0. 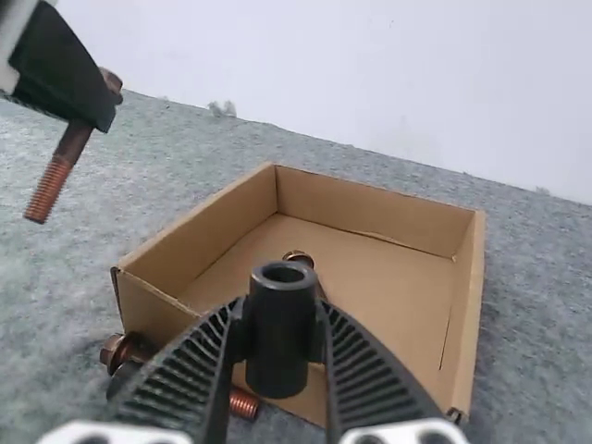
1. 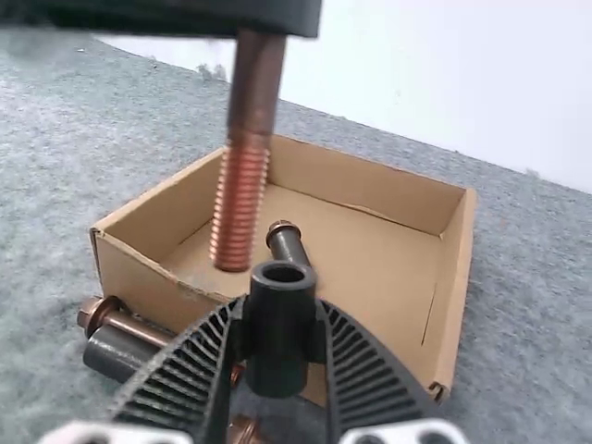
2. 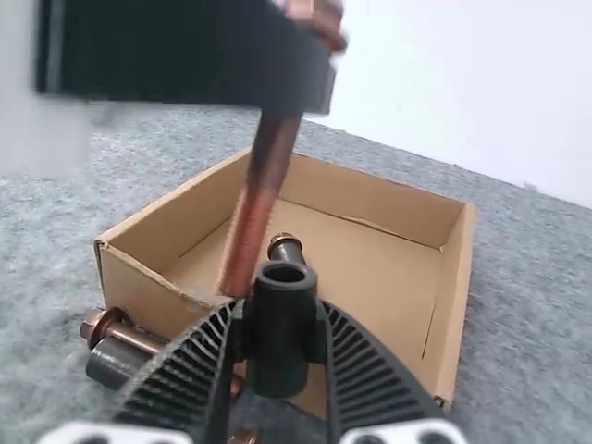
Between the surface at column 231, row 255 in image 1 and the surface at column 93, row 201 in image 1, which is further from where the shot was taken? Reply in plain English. The more distant is the surface at column 93, row 201 in image 1.
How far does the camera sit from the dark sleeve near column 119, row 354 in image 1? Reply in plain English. The dark sleeve near column 119, row 354 in image 1 sits about 6.4 in away.
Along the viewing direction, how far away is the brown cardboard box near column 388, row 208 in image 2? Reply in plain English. Estimated at 11.1 in.
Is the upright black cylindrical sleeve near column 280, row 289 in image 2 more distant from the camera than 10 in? no
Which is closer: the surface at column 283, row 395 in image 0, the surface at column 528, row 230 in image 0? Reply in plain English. Should be the surface at column 283, row 395 in image 0.
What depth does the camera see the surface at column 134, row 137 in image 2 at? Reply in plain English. Close to 14.8 in.
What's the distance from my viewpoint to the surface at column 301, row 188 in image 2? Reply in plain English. The depth is 11.9 in.
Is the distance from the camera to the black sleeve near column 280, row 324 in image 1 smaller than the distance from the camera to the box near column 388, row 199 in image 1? yes
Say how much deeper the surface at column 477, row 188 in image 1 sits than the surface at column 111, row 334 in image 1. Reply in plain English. Something like 7.2 in.
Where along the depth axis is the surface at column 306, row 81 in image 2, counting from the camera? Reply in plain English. Approximately 3.2 in.
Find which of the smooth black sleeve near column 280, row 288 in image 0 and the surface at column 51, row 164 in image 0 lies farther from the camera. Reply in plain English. The surface at column 51, row 164 in image 0 is further.
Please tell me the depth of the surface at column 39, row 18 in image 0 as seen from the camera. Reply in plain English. 5.0 in, roughly.
